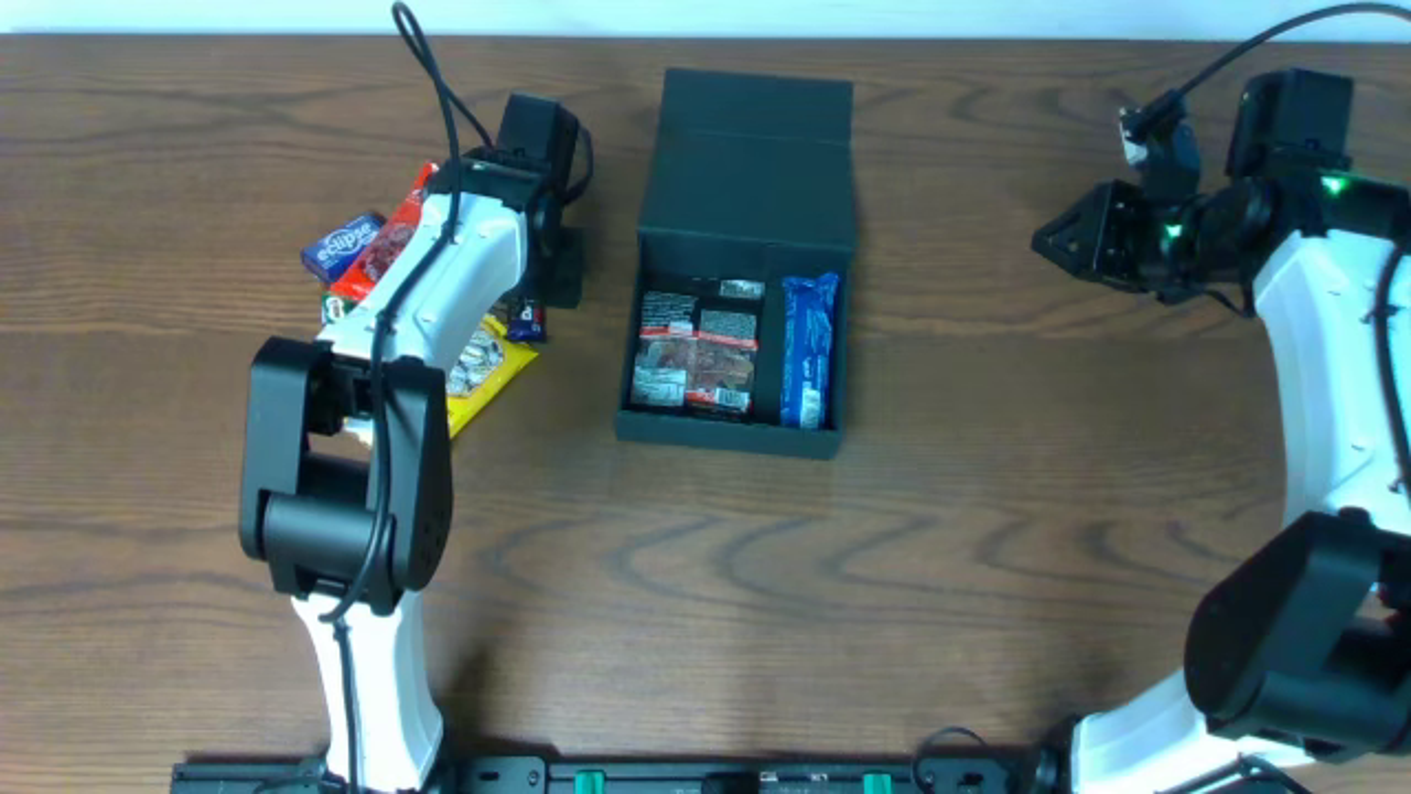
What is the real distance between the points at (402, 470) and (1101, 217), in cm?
49.0
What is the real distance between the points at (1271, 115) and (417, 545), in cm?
56.6
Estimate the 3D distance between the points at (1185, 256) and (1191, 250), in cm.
0.7
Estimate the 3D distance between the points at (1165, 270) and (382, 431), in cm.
51.5
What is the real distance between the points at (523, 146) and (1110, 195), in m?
0.414
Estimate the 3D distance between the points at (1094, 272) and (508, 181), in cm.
40.6
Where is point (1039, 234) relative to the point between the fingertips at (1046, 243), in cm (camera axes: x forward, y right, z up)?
-0.9, -0.8, 0.6
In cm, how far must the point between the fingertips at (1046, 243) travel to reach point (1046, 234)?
1.9
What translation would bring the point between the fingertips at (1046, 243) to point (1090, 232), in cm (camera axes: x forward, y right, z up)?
-7.8, 0.5, -0.4
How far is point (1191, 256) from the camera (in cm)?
65.7
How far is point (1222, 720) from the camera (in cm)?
48.0
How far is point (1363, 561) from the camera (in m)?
0.422
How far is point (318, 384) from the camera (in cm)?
53.0
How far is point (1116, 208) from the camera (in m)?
0.695
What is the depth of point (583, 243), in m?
0.857
